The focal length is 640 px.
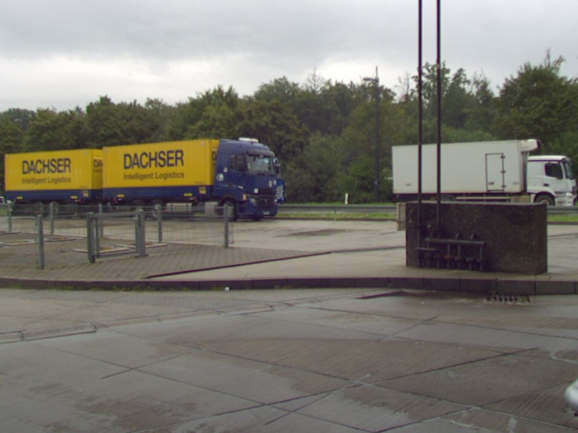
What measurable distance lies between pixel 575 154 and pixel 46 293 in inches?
1504

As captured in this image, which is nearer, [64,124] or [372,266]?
[372,266]

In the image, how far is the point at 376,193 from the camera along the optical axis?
4461 cm

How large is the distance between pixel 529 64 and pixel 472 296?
3969 centimetres

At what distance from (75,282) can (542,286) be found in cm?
687

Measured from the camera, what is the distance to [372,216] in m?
31.1

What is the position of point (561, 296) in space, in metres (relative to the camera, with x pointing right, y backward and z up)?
(3.71, -8.92, -1.05)

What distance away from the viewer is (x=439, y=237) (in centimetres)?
1041

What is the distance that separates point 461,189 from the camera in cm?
3715

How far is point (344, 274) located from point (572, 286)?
3248mm

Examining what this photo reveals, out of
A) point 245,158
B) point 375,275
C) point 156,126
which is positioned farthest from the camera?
point 156,126

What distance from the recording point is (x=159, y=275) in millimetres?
10072

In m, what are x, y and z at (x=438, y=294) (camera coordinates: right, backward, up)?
(2.15, -9.38, -1.09)

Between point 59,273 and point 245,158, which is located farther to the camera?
point 245,158

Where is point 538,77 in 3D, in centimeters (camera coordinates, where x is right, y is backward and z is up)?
(1697, -4375, 925)

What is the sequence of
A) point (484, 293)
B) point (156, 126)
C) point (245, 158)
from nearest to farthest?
point (484, 293)
point (245, 158)
point (156, 126)

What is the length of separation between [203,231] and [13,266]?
466 centimetres

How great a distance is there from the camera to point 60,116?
2482 inches

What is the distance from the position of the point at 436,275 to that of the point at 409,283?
67 cm

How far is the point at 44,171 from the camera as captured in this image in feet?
125

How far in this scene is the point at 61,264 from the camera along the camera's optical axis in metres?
11.6

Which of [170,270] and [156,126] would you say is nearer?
[170,270]

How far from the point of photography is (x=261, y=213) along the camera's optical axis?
30.9 m
